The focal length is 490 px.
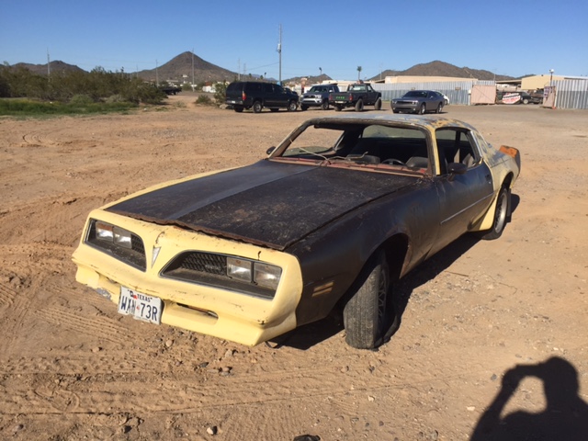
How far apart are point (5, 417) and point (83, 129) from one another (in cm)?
1429

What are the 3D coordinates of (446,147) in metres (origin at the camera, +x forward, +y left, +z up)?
(4.94, -1.53, 0.74)

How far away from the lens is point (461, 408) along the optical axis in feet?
8.89

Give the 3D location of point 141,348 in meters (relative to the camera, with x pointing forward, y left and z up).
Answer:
(3.23, 1.00, -0.85)

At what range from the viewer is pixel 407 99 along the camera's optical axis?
91.3ft

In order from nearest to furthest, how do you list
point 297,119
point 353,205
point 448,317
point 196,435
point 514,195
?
point 196,435
point 353,205
point 448,317
point 514,195
point 297,119

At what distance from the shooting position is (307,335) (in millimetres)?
3436

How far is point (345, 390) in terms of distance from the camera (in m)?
2.85

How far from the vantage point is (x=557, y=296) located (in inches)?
162

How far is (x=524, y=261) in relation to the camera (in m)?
4.92

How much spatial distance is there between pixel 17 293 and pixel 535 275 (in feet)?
14.8

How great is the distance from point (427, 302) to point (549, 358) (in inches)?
39.4

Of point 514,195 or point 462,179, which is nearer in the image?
point 462,179

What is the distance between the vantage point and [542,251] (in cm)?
521

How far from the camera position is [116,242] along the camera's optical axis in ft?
10.4

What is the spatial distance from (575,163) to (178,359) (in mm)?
10493

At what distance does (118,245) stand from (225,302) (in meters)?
1.03

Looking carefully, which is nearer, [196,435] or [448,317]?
[196,435]

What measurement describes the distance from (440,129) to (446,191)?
800 millimetres

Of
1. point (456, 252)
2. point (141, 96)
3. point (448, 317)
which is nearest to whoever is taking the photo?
point (448, 317)

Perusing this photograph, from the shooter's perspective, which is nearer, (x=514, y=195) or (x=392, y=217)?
(x=392, y=217)

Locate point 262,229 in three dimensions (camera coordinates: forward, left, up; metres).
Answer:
(2.76, 0.18, -0.05)

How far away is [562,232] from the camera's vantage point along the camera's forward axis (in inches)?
228
